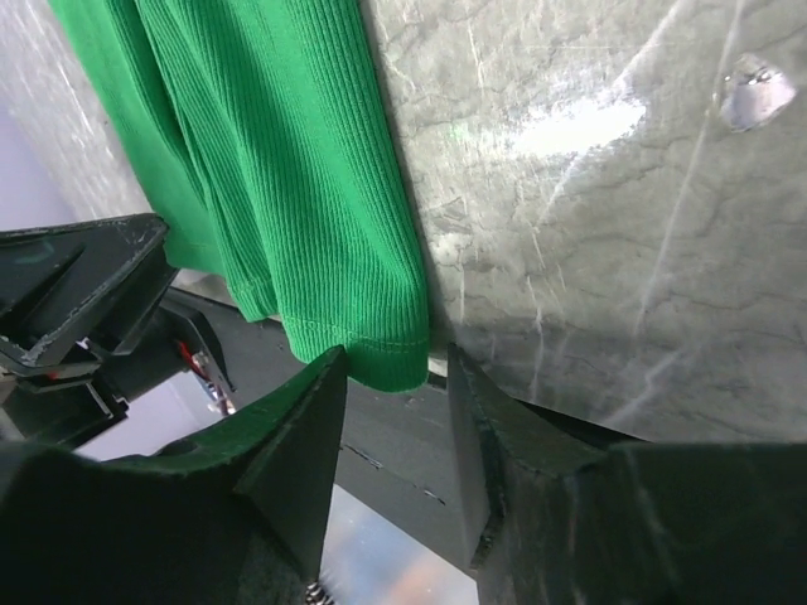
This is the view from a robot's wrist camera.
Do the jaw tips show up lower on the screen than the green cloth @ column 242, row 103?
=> Yes.
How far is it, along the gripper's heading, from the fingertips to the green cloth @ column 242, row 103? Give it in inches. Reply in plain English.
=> Moving straight along its axis, the tool tip reaches the level of the green cloth after 2in.
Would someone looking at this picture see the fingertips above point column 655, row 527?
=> Yes.
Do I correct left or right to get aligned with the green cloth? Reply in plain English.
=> For alignment with the green cloth, the direction of travel is left.
